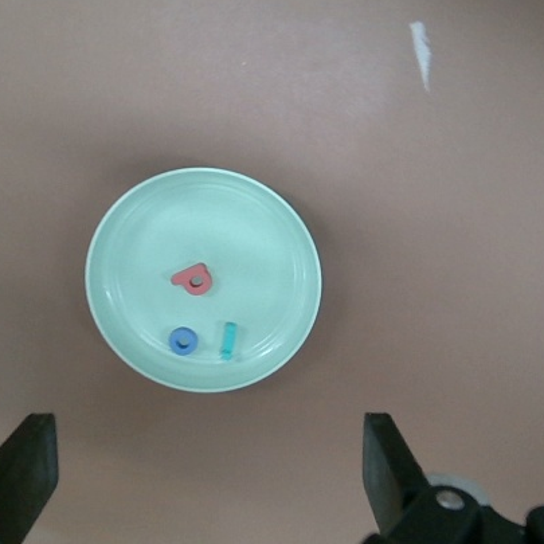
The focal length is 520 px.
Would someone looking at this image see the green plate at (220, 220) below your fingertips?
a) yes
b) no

b) no

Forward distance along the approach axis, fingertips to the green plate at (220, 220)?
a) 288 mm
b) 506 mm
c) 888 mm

a) 288 mm

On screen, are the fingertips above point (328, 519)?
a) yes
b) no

a) yes

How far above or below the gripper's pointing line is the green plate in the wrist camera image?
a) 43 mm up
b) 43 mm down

a) 43 mm up

